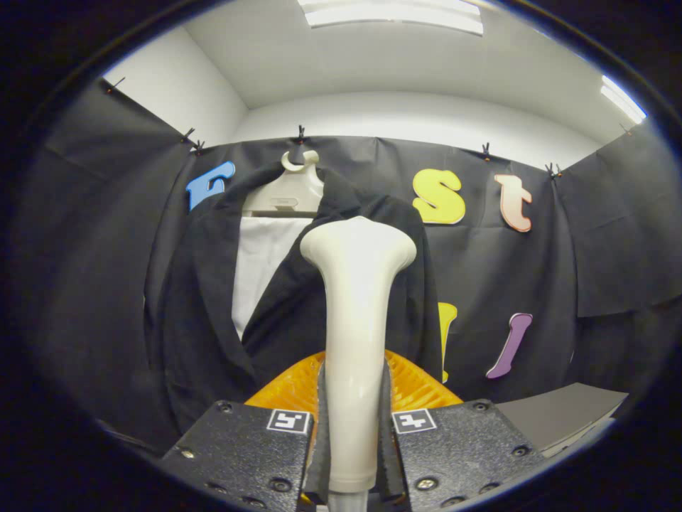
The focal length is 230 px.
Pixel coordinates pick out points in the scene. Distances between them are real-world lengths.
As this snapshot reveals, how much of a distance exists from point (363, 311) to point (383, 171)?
77.6 cm

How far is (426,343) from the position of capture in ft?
0.82

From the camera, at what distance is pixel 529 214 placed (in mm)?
663

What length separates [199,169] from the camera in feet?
2.80

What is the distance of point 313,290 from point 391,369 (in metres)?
0.16

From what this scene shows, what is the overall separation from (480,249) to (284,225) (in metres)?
0.65

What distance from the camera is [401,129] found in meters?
1.15

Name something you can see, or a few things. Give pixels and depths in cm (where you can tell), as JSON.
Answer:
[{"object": "white hanger", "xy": [285, 193]}, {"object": "black jacket", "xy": [208, 299], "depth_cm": 24.2}, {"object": "cream garment steamer", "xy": [356, 320], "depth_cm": 11.9}]

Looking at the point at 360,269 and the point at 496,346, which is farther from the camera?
the point at 496,346

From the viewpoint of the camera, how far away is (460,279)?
64.9 cm

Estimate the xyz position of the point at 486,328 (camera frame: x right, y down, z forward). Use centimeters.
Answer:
(47.2, 27.2, 60.4)

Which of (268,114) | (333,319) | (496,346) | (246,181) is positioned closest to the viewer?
(333,319)

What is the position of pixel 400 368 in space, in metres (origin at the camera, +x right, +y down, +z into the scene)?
(0.031, 0.071, 0.108)

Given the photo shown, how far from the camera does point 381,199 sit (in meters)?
0.32

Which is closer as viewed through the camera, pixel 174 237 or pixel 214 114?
pixel 174 237

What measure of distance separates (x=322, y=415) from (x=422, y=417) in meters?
0.04

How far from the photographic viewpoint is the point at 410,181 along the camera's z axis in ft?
2.48

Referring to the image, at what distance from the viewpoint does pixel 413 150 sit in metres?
0.80
